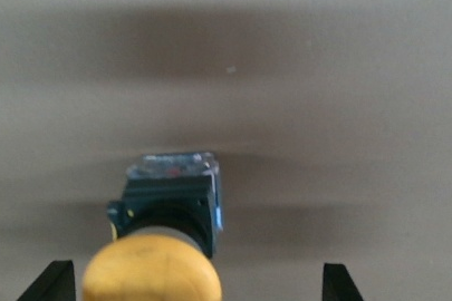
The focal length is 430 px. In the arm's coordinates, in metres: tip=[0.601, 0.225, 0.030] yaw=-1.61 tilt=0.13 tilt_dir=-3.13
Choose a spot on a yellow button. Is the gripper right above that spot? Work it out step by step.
Yellow button: pixel (151, 287)
Where the gripper would land: (203, 275)
Offset right in the picture ~ -0.011 m
Offset up in the picture ~ 0.026 m, after correcting for the viewing angle (in raw pixels, the point is below the landing spot)
Picture right, in the arm's axes = (cos(yaw), sin(yaw)) = (cos(-1.61), sin(-1.61)) = (-0.039, -0.999)
Picture up, in the arm's axes = (-sin(yaw), cos(yaw)) = (0.999, -0.039)
Move = offset right * picture right + offset up * picture up = -0.011 * (-0.039, -0.999) + 0.026 * (0.999, -0.039) = (0.026, 0.010) m
New position = tip + move = (0.601, 0.225) + (0.026, 0.010) = (0.627, 0.235) m
Length of the move = sqrt(0.026**2 + 0.010**2) = 0.028 m
Lined up (within 0.02 m)? 0.028 >= 0.02, so no
